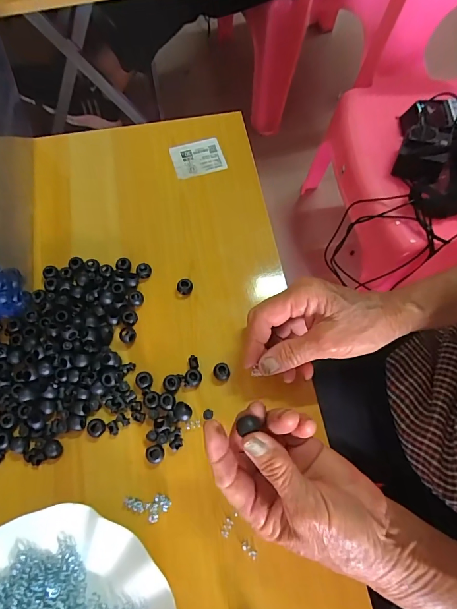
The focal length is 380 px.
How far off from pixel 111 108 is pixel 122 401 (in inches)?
38.07

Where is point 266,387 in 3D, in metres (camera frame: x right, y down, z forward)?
(0.033, 0.077, 0.346)

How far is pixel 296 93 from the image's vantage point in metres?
1.08

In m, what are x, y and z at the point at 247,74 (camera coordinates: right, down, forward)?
(0.056, -0.743, 1.248)

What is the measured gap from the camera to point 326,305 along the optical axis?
302mm

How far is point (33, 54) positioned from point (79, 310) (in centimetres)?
73.3

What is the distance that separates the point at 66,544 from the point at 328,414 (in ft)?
0.96

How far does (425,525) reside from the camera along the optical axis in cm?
27.7

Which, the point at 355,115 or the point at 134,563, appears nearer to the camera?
the point at 134,563

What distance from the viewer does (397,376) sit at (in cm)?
40.8

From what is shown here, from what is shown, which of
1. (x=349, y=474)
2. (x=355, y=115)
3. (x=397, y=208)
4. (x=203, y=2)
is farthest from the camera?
(x=203, y=2)

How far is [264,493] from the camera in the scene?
0.27 meters

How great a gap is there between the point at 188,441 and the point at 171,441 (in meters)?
0.01

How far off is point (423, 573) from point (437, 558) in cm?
1.5

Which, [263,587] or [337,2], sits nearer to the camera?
[263,587]

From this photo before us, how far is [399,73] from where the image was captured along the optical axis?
75.8 cm

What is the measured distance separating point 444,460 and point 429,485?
0.090ft

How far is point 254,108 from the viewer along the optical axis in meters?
1.12

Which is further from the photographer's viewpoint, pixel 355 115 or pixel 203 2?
pixel 203 2

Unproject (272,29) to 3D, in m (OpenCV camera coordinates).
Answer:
(0.099, -0.653, 0.925)

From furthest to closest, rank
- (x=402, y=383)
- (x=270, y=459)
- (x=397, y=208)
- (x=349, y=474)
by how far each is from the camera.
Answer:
(x=397, y=208)
(x=402, y=383)
(x=349, y=474)
(x=270, y=459)

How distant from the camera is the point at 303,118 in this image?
1138mm

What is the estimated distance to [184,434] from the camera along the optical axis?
12.75 inches
